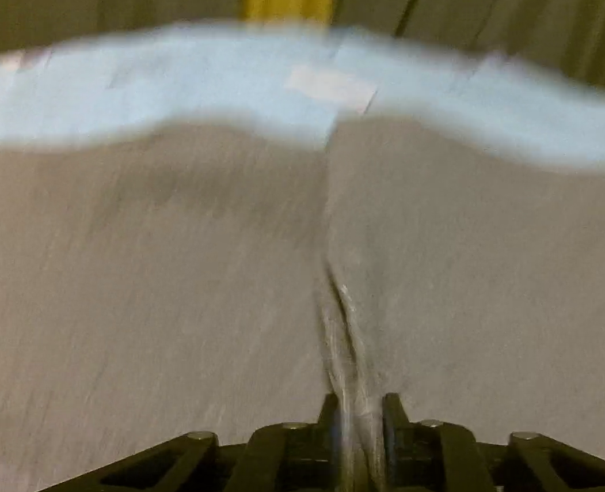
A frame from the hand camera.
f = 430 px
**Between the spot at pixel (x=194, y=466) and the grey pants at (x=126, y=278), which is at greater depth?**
grey pants at (x=126, y=278)

